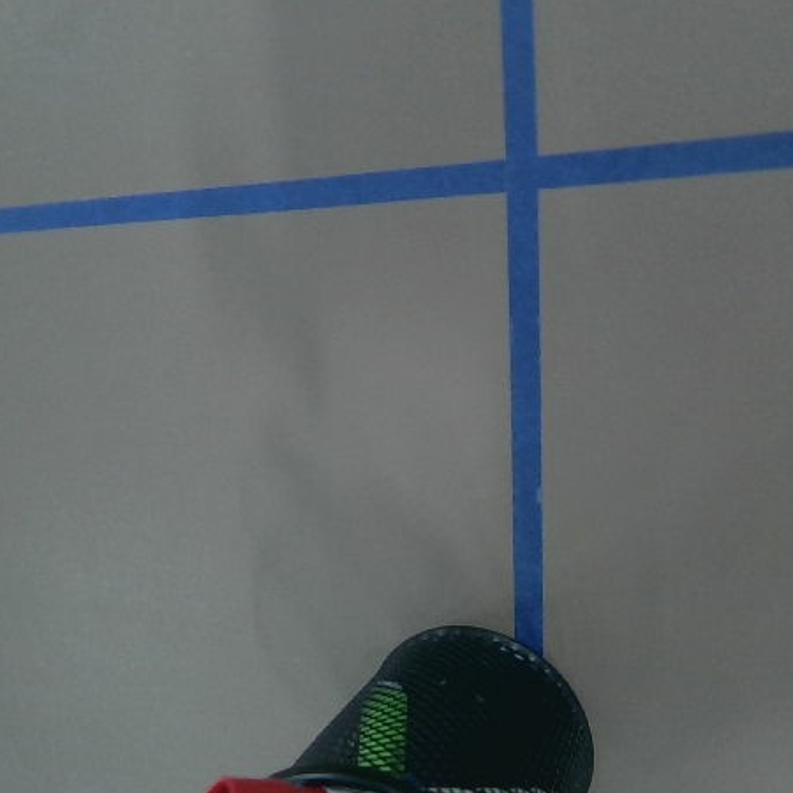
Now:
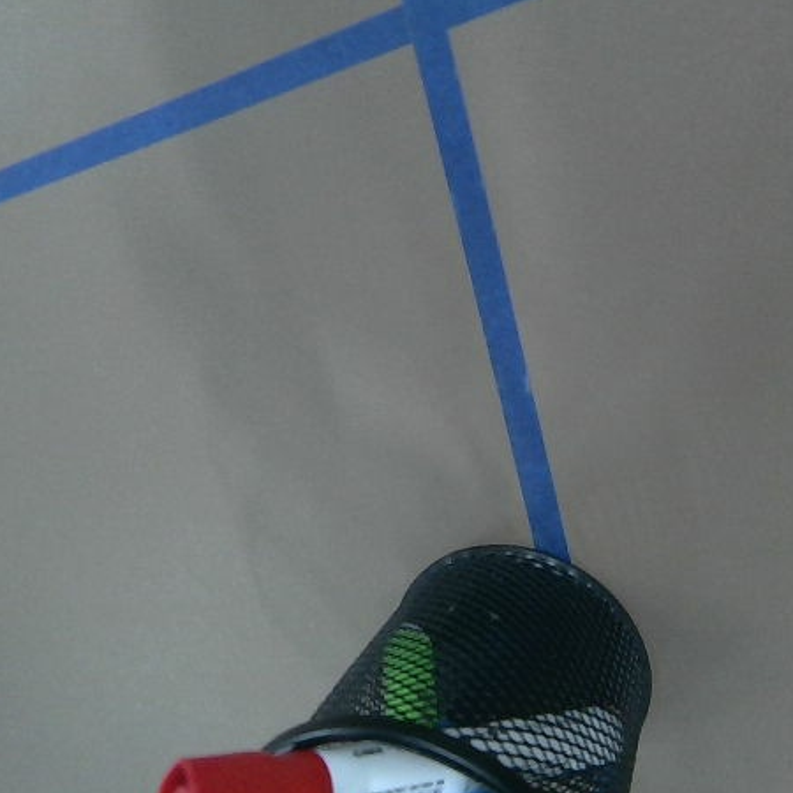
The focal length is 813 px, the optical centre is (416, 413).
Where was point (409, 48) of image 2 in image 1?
[503, 195]
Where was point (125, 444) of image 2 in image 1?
[164, 462]
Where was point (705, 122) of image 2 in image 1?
[736, 320]
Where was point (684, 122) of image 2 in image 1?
[719, 315]
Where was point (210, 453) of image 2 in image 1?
[241, 488]
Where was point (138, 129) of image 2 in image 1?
[247, 197]
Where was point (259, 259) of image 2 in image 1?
[329, 334]
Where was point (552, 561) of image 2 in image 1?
[532, 656]
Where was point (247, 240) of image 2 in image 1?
[322, 315]
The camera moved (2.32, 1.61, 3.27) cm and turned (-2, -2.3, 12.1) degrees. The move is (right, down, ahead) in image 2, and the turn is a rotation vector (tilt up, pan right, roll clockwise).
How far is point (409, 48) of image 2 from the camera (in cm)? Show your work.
In image 1: (503, 195)
Lens distortion: small
Corrected for the turn = (503, 195) rotated by (2, 2.3, -12.1) degrees = (486, 146)
Shift in y = 146 - 48 = 98 px
Pixels from centre = 146 - 413 = -267 px
Depth = (focal length · move down - pixels from centre · move ahead) / shift = (813 · 1.61 - (-267) · 3.27) / 98 = (1308.93 - (-873.09)) / 98 = 2182.02 / 98 = 22.3 cm
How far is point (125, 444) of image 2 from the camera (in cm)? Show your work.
In image 1: (164, 462)
Lens distortion: small
Corrected for the turn = (164, 462) rotated by (2, 2.3, -12.1) degrees = (212, 481)
Shift in x = 212 - 125 = 87 px
Pixels from centre = 212 - 416 = -204 px
Depth = (focal length · move right - pixels from centre · move ahead) / shift = (813 · 2.32 - (-204) · 3.27) / 87 = (1886.16 - (-667.08)) / 87 = 2553.24 / 87 = 29.3 cm
